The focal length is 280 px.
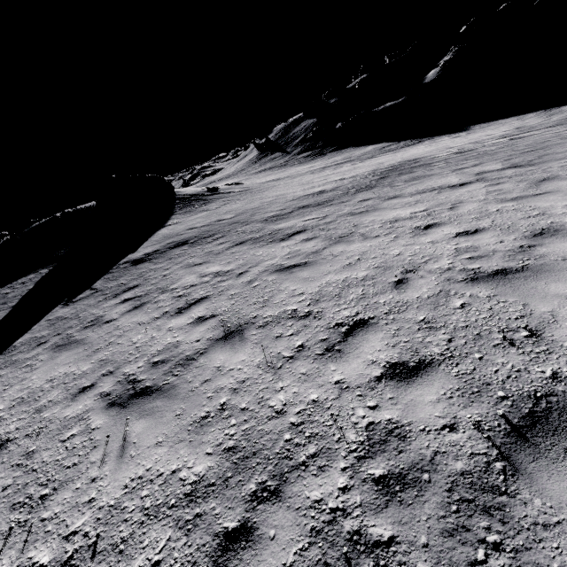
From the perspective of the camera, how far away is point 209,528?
245 cm

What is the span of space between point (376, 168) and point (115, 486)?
20372mm

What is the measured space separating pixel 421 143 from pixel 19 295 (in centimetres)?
3627

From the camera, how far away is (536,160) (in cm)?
991

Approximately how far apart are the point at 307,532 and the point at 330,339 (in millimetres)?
2275

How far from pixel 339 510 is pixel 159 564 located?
61.1 inches

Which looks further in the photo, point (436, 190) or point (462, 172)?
point (462, 172)

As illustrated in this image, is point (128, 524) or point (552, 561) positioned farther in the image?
point (128, 524)

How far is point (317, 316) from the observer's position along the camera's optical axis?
15.6ft

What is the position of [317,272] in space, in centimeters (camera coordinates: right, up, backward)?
(75, 24, -623)

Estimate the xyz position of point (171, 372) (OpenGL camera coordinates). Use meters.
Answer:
(-1.84, -1.46, -4.65)

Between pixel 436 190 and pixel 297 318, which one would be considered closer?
pixel 297 318

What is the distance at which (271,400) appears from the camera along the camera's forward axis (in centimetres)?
347

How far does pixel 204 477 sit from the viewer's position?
287 cm

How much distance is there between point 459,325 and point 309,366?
1985mm

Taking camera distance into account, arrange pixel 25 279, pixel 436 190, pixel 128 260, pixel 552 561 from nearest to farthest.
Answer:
1. pixel 552 561
2. pixel 436 190
3. pixel 128 260
4. pixel 25 279

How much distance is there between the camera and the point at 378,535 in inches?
81.5

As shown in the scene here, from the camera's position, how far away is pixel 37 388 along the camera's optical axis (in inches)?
219

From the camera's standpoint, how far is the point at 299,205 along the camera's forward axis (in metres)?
13.6

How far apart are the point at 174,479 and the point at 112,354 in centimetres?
377

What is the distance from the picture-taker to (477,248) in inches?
205

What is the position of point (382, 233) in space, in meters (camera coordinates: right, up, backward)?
(2.54, 1.29, -7.29)

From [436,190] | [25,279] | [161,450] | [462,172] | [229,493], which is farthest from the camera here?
[25,279]
